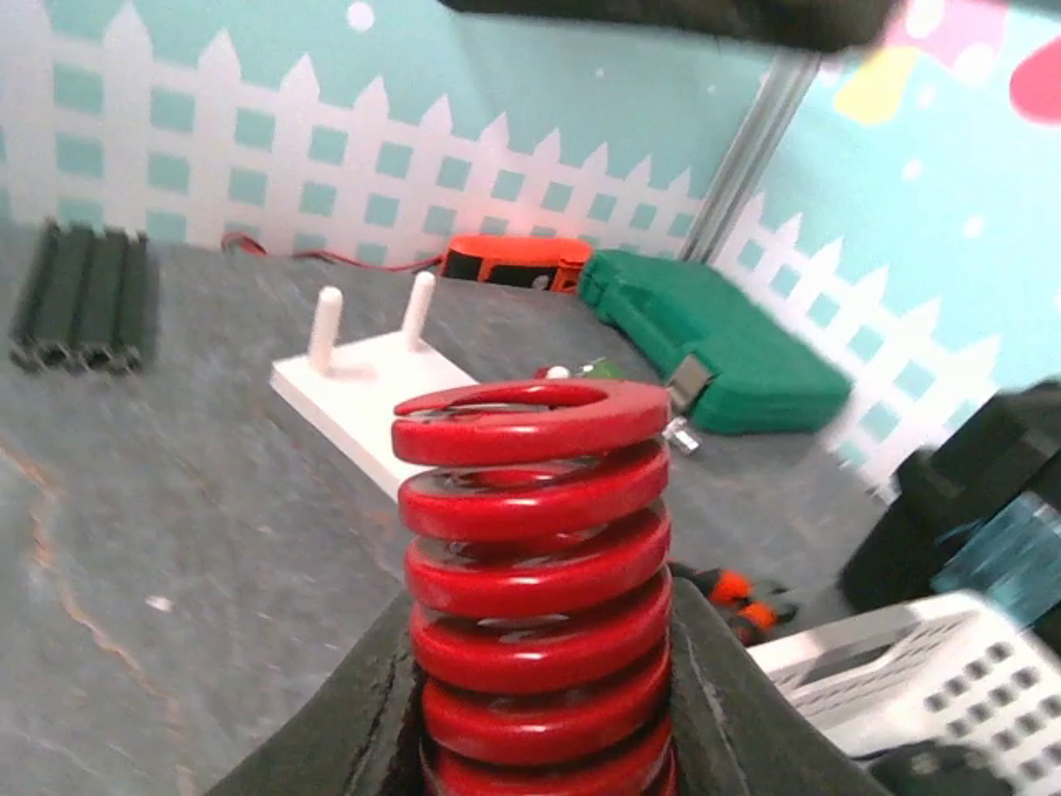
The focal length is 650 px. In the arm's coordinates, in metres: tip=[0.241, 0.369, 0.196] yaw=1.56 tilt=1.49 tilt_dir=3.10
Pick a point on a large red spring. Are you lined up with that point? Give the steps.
Large red spring: at (536, 559)
Spot straight below the gripper: (532, 617)
Gap right in the image ≈ -0.009 m
Gap up in the image ≈ -0.014 m, after correcting for the viewing angle (in raw pixels, the point is above the landing spot)
Image right, in the arm's axes = (cos(yaw), sin(yaw)) = (cos(1.56), sin(1.56)) = (0.011, 1.000)
Image up, in the arm's axes = (-sin(yaw), cos(yaw)) = (-1.000, 0.011)
Move = gap right × image right + gap up × image up = -0.009 × (0.011, 1.000) + (-0.014) × (-1.000, 0.011) = (0.014, -0.009) m
Goal = tip + move = (0.241, 0.369) + (0.014, -0.009) = (0.255, 0.360) m
Distance to move = √(0.014² + (-0.009)²) = 0.017 m
Lined up (within 0.02 m)? 0.017 < 0.02, so yes
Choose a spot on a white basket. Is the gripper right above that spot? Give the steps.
White basket: at (937, 667)
Spot straight below the gripper: (532, 617)
Gap right in the image ≈ 0.283 m
Gap up in the image ≈ 0.158 m, after correcting for the viewing angle (in raw pixels, the point is below the landing spot)
Image right, in the arm's axes = (cos(yaw), sin(yaw)) = (cos(1.56), sin(1.56)) = (0.011, 1.000)
Image up, in the arm's axes = (-sin(yaw), cos(yaw)) = (-1.000, 0.011)
Move = gap right × image right + gap up × image up = 0.283 × (0.011, 1.000) + 0.158 × (-1.000, 0.011) = (-0.155, 0.285) m
Goal = tip + move = (0.241, 0.369) + (-0.155, 0.285) = (0.086, 0.654) m
Distance to move = √((-0.155)² + 0.285²) = 0.324 m
Lined up (within 0.02 m)? 0.324 ≥ 0.02, so no
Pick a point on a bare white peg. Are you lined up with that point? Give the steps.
Bare white peg: at (329, 302)
Spot straight below the gripper: (532, 617)
Gap right in the image ≈ -0.089 m
Gap up in the image ≈ 0.280 m
Image right, in the arm's axes = (cos(yaw), sin(yaw)) = (cos(1.56), sin(1.56)) = (0.011, 1.000)
Image up, in the arm's axes = (-sin(yaw), cos(yaw)) = (-1.000, 0.011)
Move = gap right × image right + gap up × image up = -0.089 × (0.011, 1.000) + 0.280 × (-1.000, 0.011) = (-0.281, -0.086) m
Goal = tip + move = (0.241, 0.369) + (-0.281, -0.086) = (-0.040, 0.283) m
Distance to move = √((-0.281)² + (-0.086)²) = 0.294 m
Lined up (within 0.02 m)? 0.294 ≥ 0.02, so no
